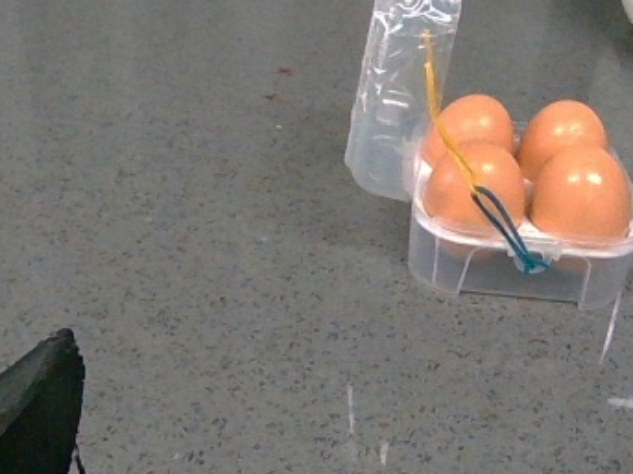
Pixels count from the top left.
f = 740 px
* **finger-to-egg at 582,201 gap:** 22.1 cm
